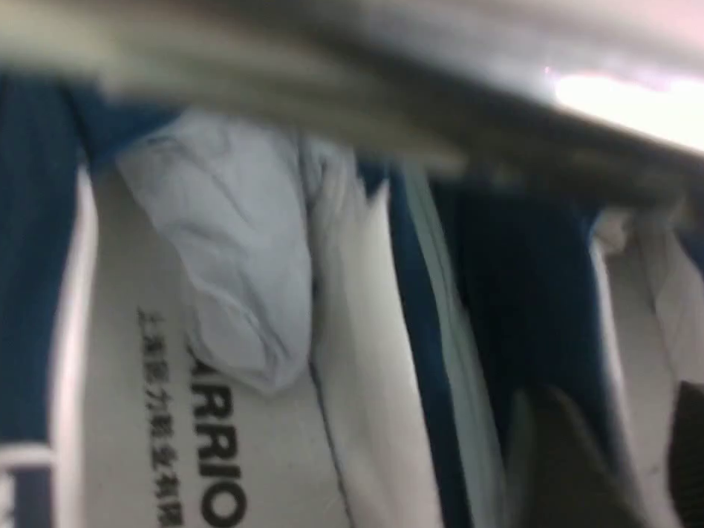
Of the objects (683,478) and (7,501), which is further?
(683,478)

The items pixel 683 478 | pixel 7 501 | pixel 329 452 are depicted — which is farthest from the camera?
pixel 329 452

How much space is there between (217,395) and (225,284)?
21mm

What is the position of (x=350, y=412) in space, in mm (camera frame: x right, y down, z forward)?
(0, 28, 127)

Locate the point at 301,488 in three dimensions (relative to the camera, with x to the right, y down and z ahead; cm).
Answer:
(-1.0, 4.2, 12.6)

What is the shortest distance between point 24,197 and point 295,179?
0.050 meters

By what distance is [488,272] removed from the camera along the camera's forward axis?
136mm

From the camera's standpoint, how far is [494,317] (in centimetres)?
13.4

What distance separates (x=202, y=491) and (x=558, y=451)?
6.3cm

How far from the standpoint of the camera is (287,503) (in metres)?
0.124

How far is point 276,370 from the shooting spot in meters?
0.129

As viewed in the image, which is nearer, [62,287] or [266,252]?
[62,287]

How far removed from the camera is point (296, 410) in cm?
13.1

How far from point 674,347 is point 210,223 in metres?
0.109

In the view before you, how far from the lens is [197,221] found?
131 millimetres

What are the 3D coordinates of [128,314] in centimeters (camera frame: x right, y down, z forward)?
(-4.1, 0.9, 12.5)

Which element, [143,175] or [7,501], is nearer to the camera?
[7,501]

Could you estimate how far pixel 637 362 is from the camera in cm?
15.4

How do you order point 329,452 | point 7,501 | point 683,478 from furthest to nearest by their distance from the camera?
point 329,452 → point 683,478 → point 7,501

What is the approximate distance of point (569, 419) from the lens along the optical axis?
100 millimetres

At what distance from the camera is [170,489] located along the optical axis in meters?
0.119

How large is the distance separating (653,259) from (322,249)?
0.084m
